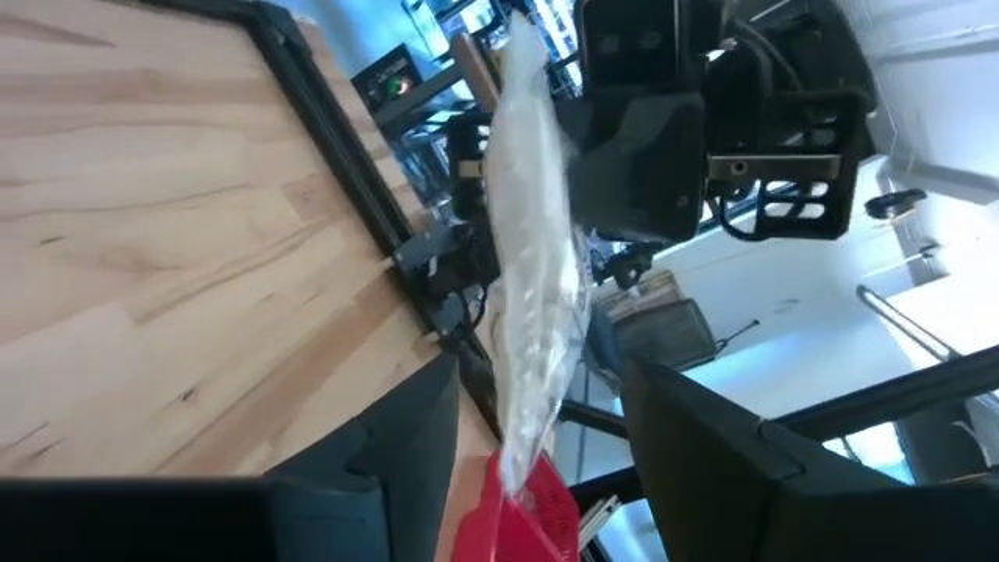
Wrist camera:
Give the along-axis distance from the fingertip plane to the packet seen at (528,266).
~0.033 m
